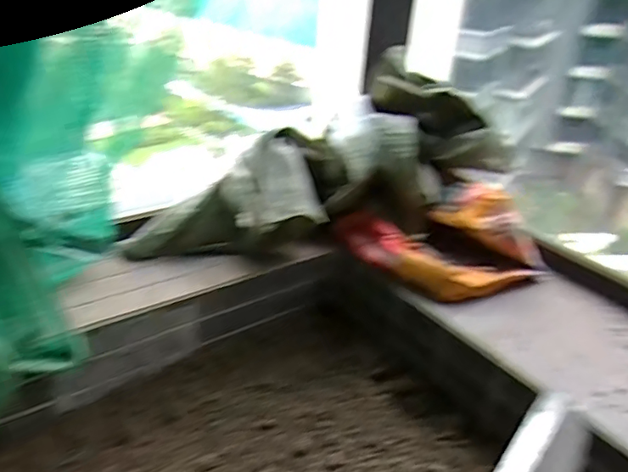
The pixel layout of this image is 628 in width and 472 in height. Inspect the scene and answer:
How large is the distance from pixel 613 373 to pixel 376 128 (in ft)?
1.654

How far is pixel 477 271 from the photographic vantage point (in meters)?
0.844

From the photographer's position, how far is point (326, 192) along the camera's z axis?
1.034m

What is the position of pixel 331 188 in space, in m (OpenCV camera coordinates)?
(0.033, -0.090, 1.027)

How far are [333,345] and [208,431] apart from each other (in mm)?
264

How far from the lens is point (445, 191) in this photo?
939 millimetres

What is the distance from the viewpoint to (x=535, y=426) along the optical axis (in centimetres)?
44.9

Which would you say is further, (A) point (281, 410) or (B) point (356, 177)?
(B) point (356, 177)

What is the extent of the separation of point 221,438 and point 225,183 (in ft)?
1.245

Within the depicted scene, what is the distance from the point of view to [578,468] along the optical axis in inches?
17.66

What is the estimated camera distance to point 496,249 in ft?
2.887

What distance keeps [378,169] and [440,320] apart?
0.872 ft

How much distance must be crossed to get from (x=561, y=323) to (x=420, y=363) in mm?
218

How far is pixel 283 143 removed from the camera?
91.6cm

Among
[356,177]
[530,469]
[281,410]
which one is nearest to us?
[530,469]

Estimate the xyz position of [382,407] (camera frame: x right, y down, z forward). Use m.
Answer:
(0.102, 0.256, 0.818)

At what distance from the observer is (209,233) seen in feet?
2.906

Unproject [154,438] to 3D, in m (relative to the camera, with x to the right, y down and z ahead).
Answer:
(-0.221, 0.280, 0.754)

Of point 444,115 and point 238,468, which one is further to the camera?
point 444,115

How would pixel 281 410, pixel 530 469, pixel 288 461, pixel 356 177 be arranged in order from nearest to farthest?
1. pixel 530 469
2. pixel 288 461
3. pixel 281 410
4. pixel 356 177

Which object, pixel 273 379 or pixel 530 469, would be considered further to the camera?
pixel 273 379

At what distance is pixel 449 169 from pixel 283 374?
46.4cm

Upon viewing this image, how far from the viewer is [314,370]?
0.900 meters
